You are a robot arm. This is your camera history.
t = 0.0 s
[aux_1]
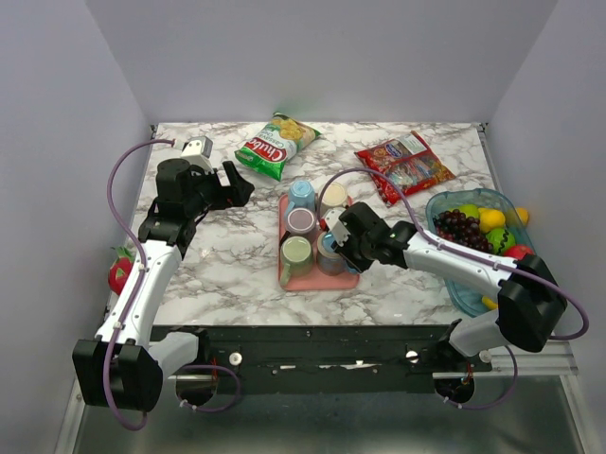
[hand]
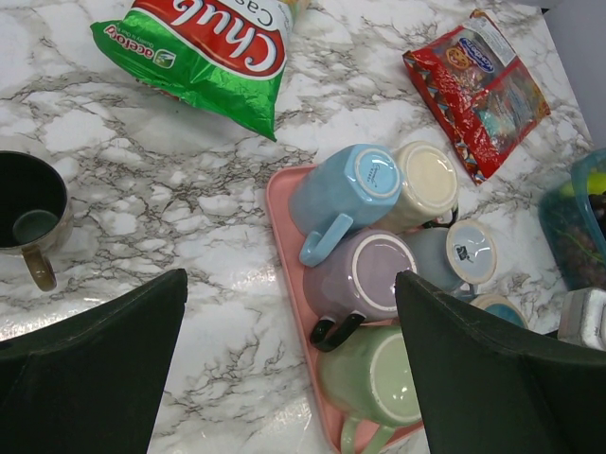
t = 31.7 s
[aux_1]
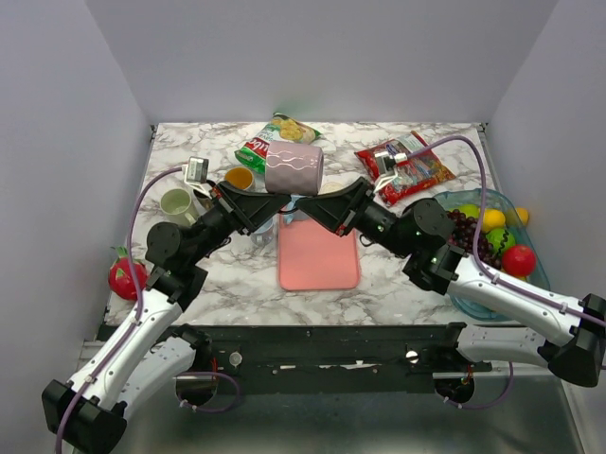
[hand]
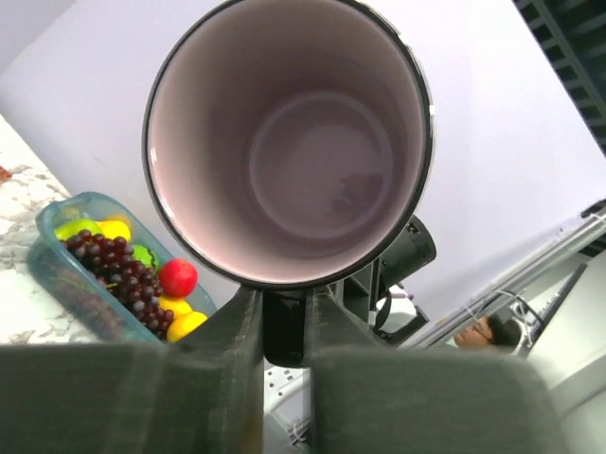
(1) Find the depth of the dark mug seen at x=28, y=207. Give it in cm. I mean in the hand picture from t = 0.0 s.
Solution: 30.1 cm
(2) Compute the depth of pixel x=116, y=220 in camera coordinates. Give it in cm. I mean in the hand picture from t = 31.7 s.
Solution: 72.1 cm
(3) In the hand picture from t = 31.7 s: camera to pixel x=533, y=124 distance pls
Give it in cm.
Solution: 76.0 cm
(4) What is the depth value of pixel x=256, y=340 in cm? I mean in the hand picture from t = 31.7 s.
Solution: 7.9 cm
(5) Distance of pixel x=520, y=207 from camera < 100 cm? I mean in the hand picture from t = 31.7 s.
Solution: yes
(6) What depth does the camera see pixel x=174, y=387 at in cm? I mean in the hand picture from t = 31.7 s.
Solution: 3.7 cm
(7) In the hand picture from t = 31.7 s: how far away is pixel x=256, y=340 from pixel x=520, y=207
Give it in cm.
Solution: 86.3 cm
